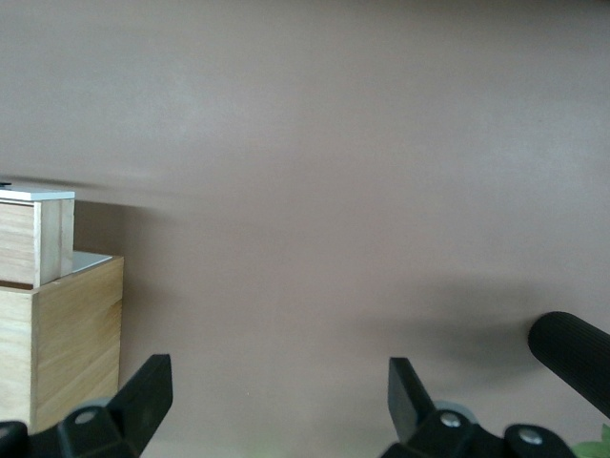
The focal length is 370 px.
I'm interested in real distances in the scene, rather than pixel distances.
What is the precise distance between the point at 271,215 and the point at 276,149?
0.11 m

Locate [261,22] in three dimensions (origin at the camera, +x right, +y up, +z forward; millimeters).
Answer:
(-70, 318, 561)

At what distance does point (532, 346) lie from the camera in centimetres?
60.8

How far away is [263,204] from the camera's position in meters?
0.60

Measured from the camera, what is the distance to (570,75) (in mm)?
556

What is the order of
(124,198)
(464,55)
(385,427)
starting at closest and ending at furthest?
(464,55) → (124,198) → (385,427)

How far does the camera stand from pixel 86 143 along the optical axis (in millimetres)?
599

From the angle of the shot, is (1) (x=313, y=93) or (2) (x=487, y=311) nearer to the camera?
(1) (x=313, y=93)

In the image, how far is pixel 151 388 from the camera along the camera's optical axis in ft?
0.42

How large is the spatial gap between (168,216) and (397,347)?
0.45 m

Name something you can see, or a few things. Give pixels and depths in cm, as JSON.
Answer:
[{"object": "drawer", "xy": [38, 239], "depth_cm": 44.8}]

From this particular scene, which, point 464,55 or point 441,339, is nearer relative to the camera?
point 464,55

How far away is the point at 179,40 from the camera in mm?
569

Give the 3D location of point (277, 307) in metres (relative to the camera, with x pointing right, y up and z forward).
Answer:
(-0.050, -0.132, 0.631)

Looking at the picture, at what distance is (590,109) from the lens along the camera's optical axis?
0.56m

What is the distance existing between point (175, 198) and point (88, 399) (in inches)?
13.41

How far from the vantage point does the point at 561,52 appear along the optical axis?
55.2 centimetres

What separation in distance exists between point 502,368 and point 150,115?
28.63 inches
